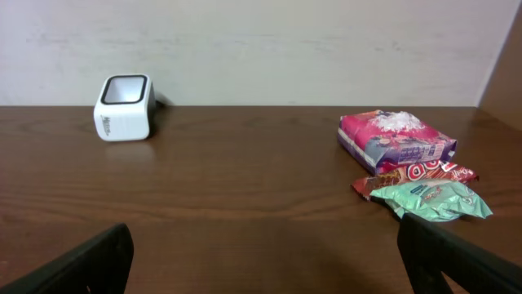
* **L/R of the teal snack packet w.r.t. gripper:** right
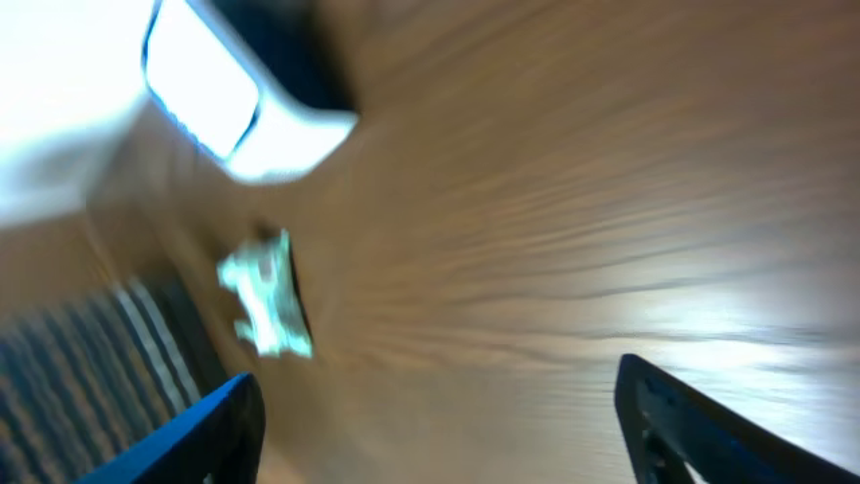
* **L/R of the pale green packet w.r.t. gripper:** left
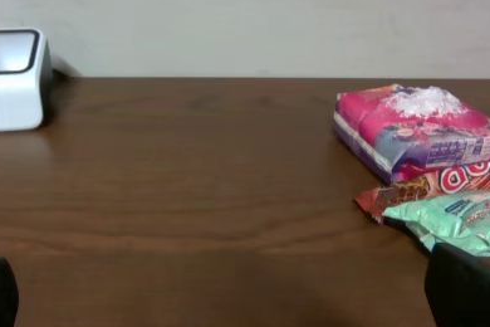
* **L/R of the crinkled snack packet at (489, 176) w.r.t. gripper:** right
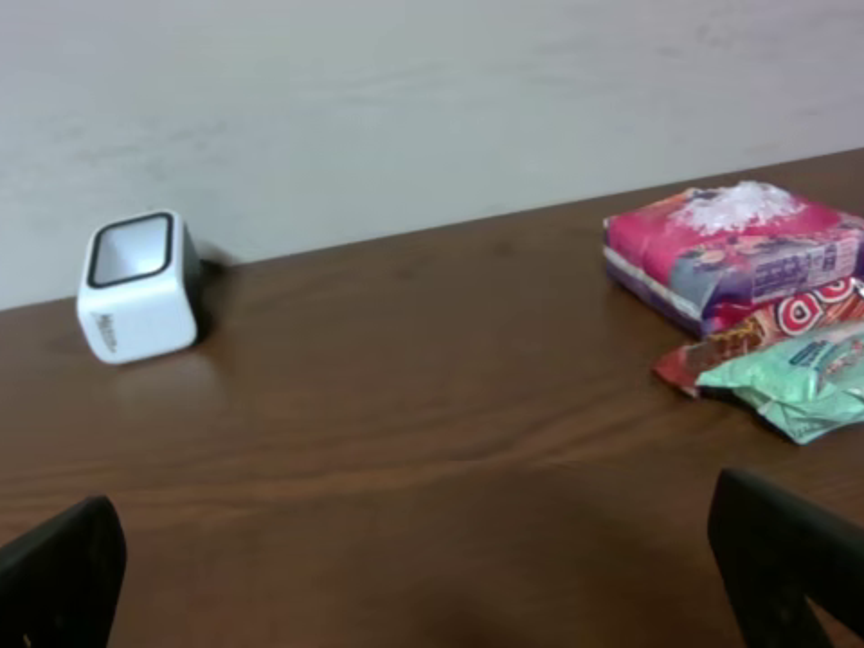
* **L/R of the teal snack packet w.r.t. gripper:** right
